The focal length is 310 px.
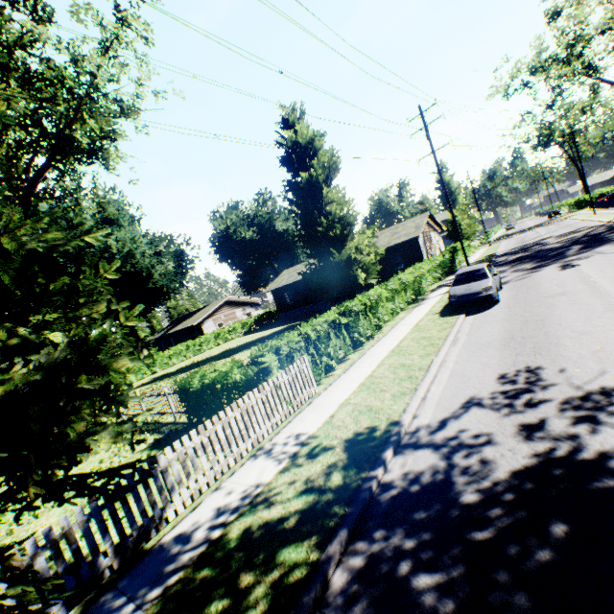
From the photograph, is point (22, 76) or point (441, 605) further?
point (22, 76)

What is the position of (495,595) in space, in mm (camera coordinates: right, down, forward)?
(1805, 2760, 2939)

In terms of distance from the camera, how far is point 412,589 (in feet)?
10.6

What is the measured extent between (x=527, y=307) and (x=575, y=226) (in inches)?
1263

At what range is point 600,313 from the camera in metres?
8.59

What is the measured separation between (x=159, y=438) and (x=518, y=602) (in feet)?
35.4

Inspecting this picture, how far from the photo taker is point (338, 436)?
6648 millimetres

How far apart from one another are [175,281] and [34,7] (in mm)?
36837

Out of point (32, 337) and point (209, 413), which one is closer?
point (32, 337)

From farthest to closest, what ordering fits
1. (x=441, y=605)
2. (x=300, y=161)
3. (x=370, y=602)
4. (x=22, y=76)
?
(x=300, y=161), (x=22, y=76), (x=370, y=602), (x=441, y=605)

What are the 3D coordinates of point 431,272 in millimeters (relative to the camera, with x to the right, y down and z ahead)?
(10471, -2871, 25875)

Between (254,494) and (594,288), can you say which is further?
(594,288)

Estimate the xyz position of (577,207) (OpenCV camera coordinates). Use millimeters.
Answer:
(55063, -20245, 62594)

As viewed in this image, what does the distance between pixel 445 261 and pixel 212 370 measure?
25.5 m

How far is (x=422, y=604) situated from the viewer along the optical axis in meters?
3.07

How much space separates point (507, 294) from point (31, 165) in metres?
25.6

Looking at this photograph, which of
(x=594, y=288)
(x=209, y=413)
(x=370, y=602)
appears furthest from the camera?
(x=594, y=288)

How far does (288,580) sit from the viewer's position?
12.1 ft

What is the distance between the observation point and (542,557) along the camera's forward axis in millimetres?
3113

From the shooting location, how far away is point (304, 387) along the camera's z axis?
10.3m

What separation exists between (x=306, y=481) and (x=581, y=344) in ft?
23.0

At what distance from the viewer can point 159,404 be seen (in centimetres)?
1300

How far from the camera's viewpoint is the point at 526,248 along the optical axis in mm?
29031
